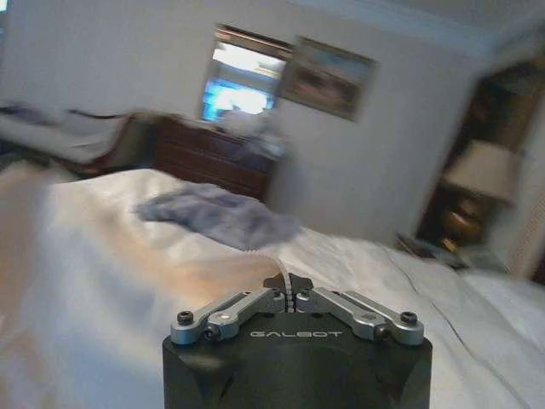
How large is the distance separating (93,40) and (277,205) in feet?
8.519

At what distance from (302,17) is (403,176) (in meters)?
1.868

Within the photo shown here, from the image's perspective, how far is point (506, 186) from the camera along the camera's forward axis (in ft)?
6.501

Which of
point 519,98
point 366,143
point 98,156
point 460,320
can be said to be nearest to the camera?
point 460,320

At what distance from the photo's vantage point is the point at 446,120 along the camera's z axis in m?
3.263

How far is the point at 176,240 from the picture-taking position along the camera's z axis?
939 millimetres

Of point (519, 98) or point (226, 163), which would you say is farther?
point (226, 163)

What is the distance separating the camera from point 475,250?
197.1 centimetres

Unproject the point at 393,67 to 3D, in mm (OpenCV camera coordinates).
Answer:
(1223, -1363, 3243)

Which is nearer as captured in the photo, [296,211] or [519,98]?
[519,98]

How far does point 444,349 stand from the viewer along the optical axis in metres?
0.674

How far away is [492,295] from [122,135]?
2.805 m

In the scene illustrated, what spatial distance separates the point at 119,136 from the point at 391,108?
2.561 m

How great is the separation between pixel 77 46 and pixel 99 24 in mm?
330

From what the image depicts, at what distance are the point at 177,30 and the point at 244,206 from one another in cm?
293.5

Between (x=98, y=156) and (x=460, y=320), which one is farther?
(x=98, y=156)

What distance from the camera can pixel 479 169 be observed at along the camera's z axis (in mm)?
2029

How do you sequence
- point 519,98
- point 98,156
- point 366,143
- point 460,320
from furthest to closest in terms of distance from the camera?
point 366,143 → point 98,156 → point 519,98 → point 460,320

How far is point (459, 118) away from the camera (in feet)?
10.580

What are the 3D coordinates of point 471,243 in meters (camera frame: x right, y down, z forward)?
(1.344, 0.238, 2.200)

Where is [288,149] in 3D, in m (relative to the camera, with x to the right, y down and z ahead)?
(0.206, -0.601, 3.484)

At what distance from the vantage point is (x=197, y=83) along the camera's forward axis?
3.444 m

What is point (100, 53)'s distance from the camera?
348.8cm
